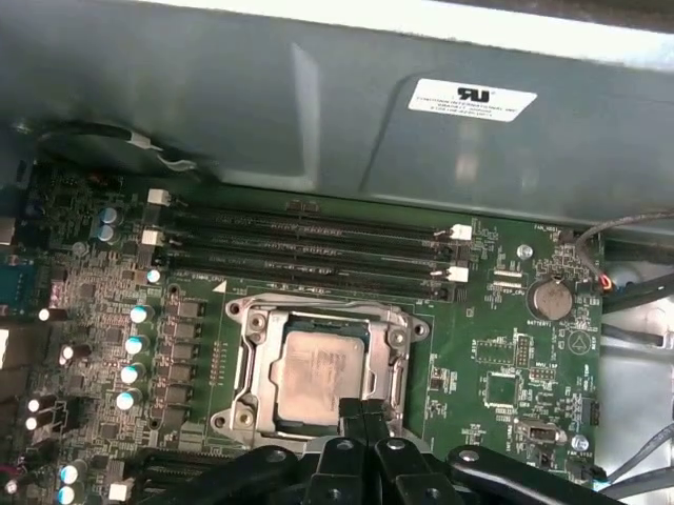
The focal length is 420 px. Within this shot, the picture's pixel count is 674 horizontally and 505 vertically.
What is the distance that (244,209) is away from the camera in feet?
0.708

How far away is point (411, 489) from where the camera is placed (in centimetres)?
8.7

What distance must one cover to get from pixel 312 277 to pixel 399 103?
111mm

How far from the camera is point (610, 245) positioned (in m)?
0.234

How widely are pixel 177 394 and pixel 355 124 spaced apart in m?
0.151

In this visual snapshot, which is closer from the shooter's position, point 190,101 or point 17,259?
point 190,101

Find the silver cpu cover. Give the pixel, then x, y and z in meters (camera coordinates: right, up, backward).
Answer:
[395, 352], at (0.030, -0.048, -0.208)

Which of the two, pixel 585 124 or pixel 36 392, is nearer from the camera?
pixel 585 124

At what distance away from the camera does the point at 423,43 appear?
8.8 cm

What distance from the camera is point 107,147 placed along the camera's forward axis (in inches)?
7.16

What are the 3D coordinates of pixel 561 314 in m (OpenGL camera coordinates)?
(0.115, -0.029, -0.211)

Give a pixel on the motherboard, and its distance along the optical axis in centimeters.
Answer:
(506, 368), 21.3 centimeters

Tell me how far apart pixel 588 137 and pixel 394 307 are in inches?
4.50

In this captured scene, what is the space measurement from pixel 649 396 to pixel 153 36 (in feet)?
0.933

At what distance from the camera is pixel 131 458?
190 mm

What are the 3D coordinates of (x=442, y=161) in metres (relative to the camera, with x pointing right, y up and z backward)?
(0.041, 0.036, -0.157)

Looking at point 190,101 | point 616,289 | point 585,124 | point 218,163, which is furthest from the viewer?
point 616,289

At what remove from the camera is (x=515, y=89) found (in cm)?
10.3

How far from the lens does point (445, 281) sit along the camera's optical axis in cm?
20.8
